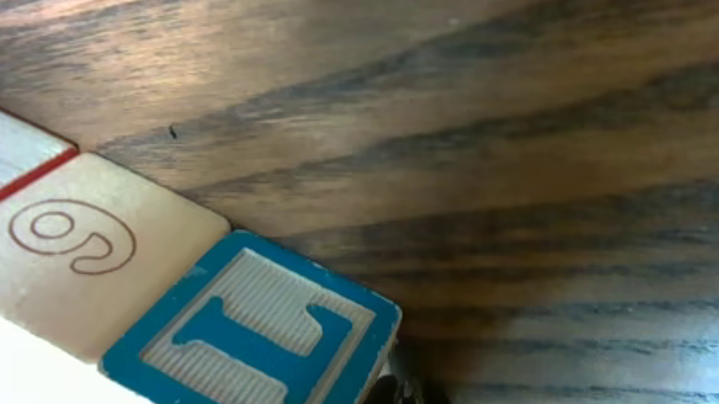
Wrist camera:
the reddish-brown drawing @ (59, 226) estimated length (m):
0.018
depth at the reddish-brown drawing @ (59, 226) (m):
0.081
